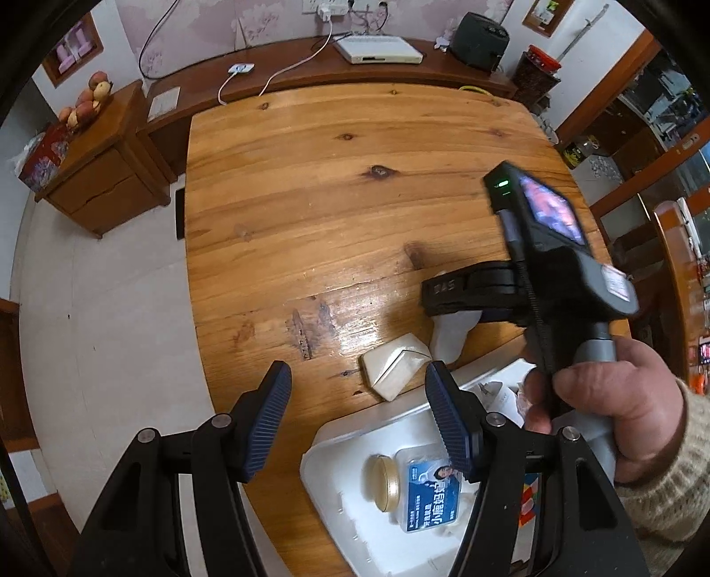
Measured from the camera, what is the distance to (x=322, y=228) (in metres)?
0.27

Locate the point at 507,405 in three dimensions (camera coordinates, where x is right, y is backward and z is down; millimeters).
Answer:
(150, -224, 106)

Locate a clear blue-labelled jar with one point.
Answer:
(422, 493)

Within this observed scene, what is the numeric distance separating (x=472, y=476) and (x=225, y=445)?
0.247 feet

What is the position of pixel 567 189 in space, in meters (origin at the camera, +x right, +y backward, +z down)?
(0.384, -0.357, -0.196)

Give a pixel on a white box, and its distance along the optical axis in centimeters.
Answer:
[393, 369], 22.4 centimeters

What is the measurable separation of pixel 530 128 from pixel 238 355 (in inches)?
24.31

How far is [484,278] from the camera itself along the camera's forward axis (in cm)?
13.4

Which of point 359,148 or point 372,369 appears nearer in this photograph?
point 372,369

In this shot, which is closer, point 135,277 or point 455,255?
point 455,255

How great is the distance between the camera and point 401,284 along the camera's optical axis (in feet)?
0.88

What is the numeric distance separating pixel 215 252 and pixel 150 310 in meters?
0.85

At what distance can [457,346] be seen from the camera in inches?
9.44

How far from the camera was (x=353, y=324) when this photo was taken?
0.826ft

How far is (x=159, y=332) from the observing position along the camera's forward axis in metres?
0.80

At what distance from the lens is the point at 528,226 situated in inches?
4.49

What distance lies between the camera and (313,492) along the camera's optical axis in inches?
5.48

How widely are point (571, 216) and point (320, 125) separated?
0.31 meters

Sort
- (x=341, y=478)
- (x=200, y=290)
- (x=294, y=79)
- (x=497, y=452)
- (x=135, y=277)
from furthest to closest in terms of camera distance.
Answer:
1. (x=135, y=277)
2. (x=294, y=79)
3. (x=200, y=290)
4. (x=341, y=478)
5. (x=497, y=452)
